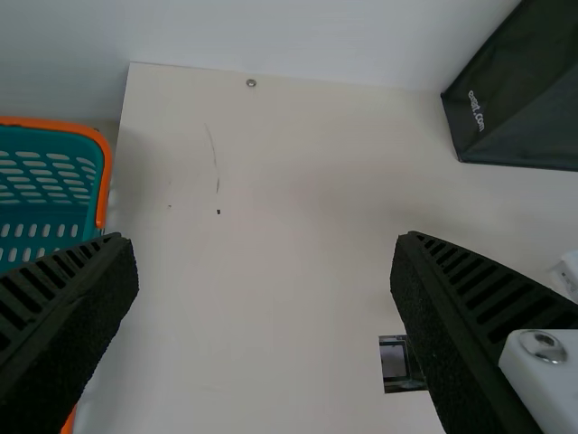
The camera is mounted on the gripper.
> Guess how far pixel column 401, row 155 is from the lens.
51.1 centimeters
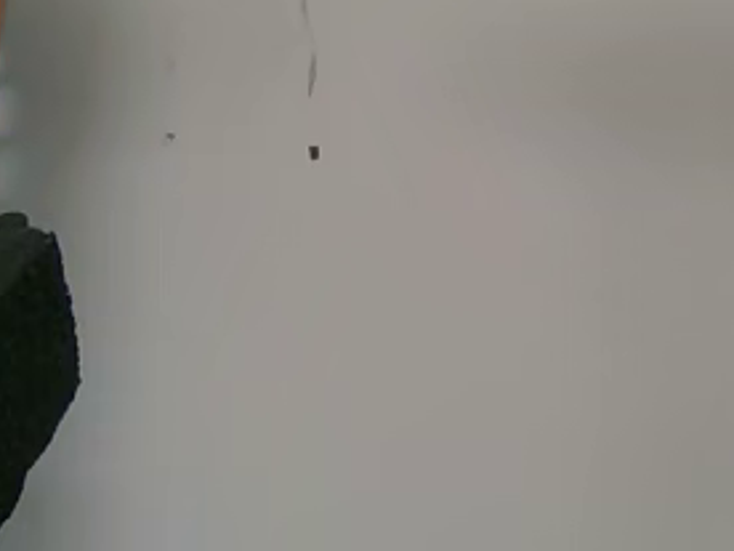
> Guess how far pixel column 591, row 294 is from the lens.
42.0 centimeters
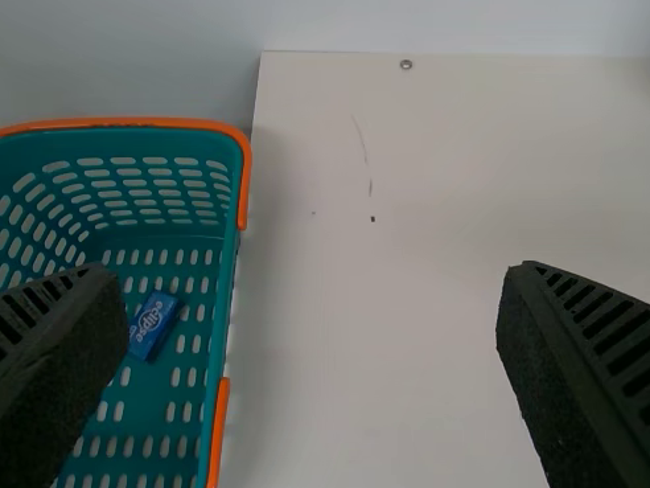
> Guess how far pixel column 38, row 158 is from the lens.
52.1 centimeters
